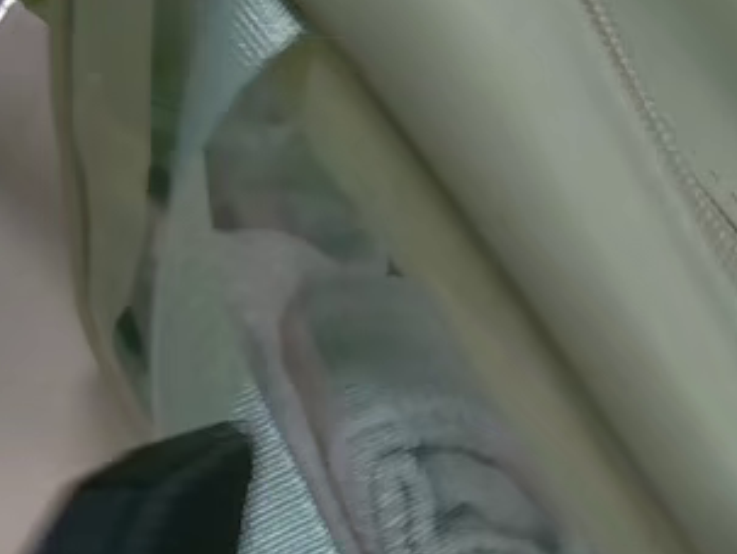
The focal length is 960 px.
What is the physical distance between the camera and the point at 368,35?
9.3 cm

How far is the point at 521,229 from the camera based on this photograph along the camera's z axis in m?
0.085

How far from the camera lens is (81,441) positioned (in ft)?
0.742

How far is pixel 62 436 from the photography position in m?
0.226

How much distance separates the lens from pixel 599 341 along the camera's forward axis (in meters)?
0.082

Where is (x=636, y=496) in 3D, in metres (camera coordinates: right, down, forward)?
(0.024, 0.019, 0.082)

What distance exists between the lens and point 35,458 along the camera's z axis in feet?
0.727

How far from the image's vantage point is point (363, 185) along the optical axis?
0.100 metres

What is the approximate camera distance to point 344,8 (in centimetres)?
9.4

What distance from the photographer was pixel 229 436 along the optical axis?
0.096 metres
